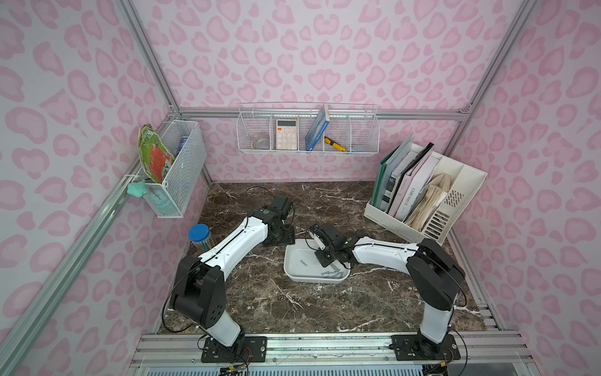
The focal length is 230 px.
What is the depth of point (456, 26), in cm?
76.5
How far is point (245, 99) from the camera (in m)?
0.95
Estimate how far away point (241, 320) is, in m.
0.81
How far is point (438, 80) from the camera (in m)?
0.89
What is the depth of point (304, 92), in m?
0.93
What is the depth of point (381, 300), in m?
0.85
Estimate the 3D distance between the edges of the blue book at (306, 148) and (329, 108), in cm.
19.1
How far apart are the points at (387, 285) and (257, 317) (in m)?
0.48
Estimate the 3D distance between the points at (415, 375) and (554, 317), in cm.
43.1
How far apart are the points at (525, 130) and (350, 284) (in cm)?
77.5
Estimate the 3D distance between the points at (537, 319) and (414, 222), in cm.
44.8
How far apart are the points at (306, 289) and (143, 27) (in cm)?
103.8
